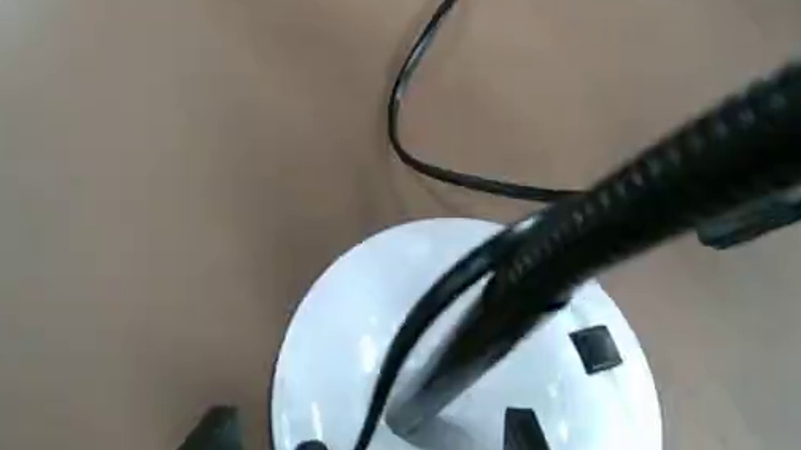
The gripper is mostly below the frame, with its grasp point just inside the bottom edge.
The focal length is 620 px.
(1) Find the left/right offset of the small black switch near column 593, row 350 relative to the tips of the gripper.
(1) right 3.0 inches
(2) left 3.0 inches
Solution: 1
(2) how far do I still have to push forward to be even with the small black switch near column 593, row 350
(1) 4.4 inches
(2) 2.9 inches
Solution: 2
